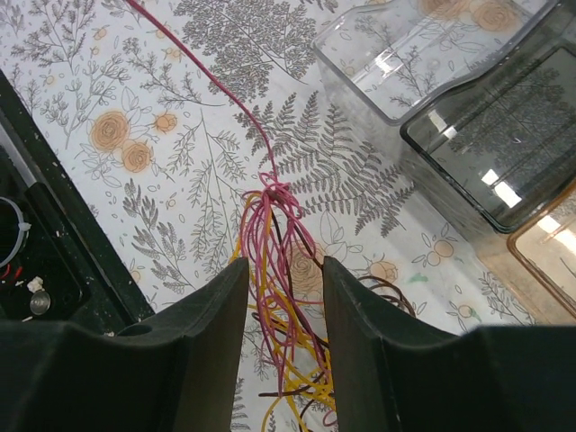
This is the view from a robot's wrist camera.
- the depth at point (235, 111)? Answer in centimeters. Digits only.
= 29.6
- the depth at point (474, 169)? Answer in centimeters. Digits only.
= 24.7
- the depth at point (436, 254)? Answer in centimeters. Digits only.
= 24.2
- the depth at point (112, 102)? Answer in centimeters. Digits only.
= 32.4
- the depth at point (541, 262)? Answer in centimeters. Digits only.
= 22.8
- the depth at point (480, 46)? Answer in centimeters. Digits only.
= 26.3
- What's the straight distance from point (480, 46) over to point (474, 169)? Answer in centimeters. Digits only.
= 9.8
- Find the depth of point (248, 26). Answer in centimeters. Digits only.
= 30.9
